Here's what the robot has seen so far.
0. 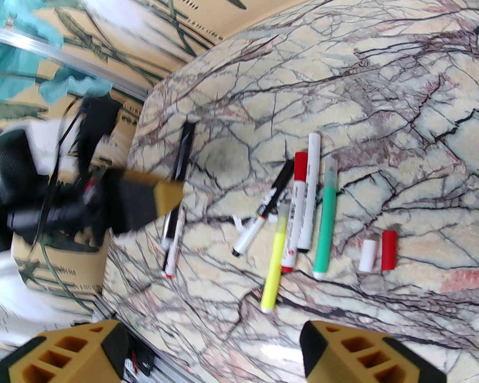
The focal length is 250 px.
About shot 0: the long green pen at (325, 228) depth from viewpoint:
24.7 cm.
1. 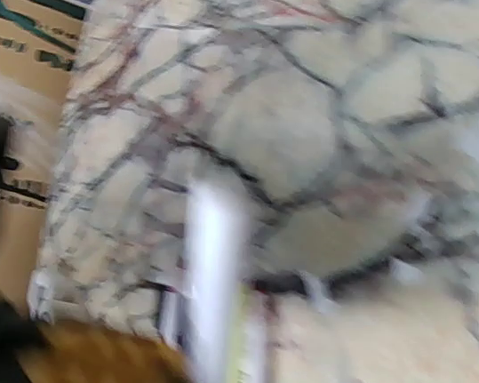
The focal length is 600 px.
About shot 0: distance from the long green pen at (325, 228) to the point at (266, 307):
11.4 cm.
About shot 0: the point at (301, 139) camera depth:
31.2 cm.
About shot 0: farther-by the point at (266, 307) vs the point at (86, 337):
20.4 cm.
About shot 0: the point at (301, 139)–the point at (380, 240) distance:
16.6 cm.
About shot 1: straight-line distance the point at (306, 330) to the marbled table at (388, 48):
15.9 cm.
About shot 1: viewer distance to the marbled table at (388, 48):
31.2 cm.
